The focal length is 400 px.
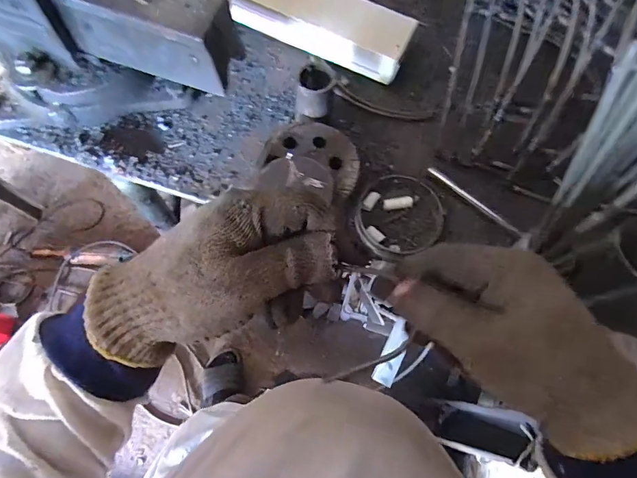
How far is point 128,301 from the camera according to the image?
0.21 meters

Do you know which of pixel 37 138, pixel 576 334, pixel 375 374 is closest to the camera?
pixel 576 334

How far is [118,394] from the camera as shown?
22.4 cm

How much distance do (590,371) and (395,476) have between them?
131mm

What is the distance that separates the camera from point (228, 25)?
0.39 meters

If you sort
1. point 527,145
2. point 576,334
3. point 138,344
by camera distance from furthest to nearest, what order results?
1. point 527,145
2. point 138,344
3. point 576,334

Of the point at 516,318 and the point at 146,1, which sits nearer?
the point at 516,318

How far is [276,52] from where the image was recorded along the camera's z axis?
0.52 metres

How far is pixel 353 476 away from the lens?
233 mm

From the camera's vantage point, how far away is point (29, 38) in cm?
40.2

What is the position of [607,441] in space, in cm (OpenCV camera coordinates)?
(14.3, 10.0, 19.5)

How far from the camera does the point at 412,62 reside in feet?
1.64

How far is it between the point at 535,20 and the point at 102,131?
471 millimetres

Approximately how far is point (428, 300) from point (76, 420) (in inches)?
8.14

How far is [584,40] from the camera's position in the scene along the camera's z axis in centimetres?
35.9

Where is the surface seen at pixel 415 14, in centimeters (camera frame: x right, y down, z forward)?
(13.1, -30.2, 53.2)

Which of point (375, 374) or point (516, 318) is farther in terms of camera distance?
point (375, 374)

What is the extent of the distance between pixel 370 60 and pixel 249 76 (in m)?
0.15

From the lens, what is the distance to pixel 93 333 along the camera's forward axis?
20.5 centimetres

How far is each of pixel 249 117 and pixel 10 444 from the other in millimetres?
383

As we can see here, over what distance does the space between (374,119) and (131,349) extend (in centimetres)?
38.1

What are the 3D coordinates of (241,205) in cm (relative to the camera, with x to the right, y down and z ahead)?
(-4.2, -1.8, 21.7)

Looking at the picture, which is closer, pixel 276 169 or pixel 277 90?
pixel 276 169
